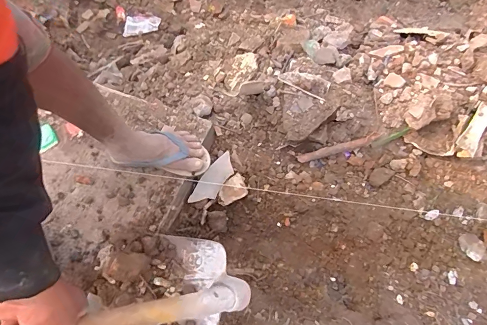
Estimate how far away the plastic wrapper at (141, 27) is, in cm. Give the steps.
Edge pixels: (124, 25), (160, 23)
True size ≈ 16.6 cm
Size in the image = sqrt((160 - 124)^2 + (25 - 23)^2) = 36 px
Focal length ≈ 360 px
Distance = focal length * true size / size in the image = 360 * 16.6 / 36 = 166.0 cm
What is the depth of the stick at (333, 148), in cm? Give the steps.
Edge pixels: (297, 160), (378, 137)
True size ≈ 22.8 cm
Size in the image = sqrt((378 - 297)^2 + (160 - 137)^2) = 84 px
Distance = focal length * true size / size in the image = 360 * 22.8 / 84 = 97.7 cm
